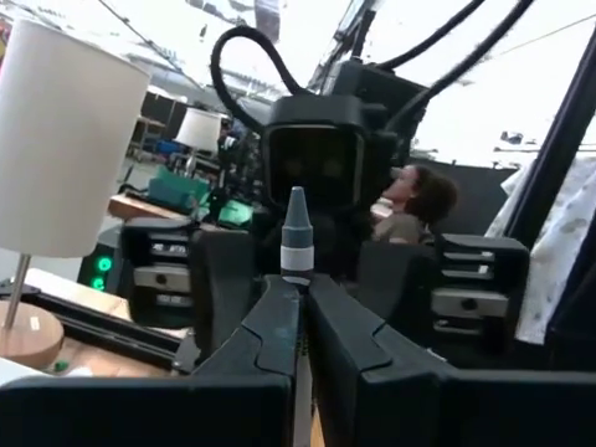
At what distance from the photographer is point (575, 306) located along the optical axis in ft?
6.671

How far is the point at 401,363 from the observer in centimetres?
6.3

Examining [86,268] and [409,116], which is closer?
[409,116]

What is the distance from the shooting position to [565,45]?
3.624 m

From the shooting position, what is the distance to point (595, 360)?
2.009 m

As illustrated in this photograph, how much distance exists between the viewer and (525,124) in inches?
171.19

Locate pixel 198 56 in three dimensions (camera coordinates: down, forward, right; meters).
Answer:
(-2.112, 4.997, -1.270)

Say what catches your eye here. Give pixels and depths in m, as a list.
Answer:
- grey crayon (296,236): 0.104 m

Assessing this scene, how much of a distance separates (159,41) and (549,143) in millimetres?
5293

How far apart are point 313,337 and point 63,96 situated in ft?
1.452

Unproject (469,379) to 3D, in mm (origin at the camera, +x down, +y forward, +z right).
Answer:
(14, 37, 15)

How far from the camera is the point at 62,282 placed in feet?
2.381

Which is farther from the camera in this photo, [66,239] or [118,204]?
[118,204]

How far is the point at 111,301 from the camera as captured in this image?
73.6cm

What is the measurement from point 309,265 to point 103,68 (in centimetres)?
41.8

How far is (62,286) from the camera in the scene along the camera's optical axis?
2.329ft

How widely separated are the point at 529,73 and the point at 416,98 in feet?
15.338

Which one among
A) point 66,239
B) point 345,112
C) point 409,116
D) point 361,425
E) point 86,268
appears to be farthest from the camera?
point 86,268
